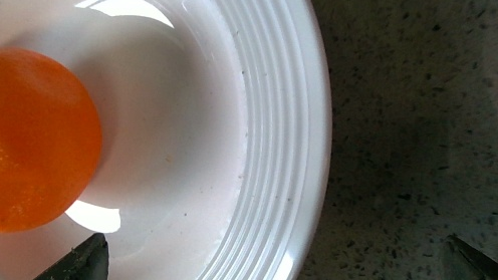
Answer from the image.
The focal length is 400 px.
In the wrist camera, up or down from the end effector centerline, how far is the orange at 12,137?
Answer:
Jog 0.3 inches up.
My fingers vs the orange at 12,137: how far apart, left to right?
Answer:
About 3.4 inches left, I think.
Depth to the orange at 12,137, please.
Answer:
I'd estimate 5.3 inches.
